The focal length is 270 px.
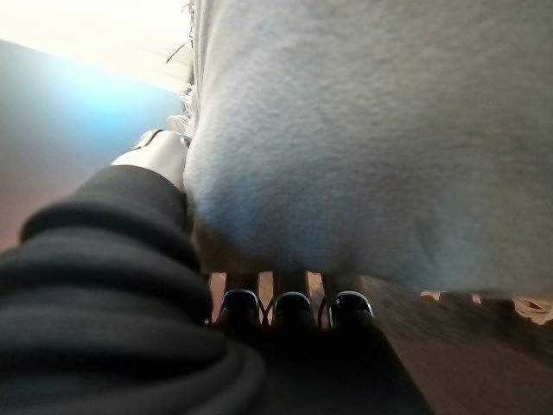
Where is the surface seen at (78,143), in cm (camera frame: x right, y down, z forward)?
(-42.7, -11.7, 66.3)

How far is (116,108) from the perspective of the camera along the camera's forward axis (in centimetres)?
67.8

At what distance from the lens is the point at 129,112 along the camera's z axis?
689 mm

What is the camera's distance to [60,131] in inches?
25.59

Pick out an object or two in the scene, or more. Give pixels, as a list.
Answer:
- cushion (363,130)

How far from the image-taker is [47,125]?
2.103 feet

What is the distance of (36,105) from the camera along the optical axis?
634 millimetres

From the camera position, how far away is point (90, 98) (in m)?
0.66

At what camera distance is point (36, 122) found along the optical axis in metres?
0.64

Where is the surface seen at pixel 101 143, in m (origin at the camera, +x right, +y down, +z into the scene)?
(-0.381, -0.122, 0.678)

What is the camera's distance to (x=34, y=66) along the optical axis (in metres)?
0.64
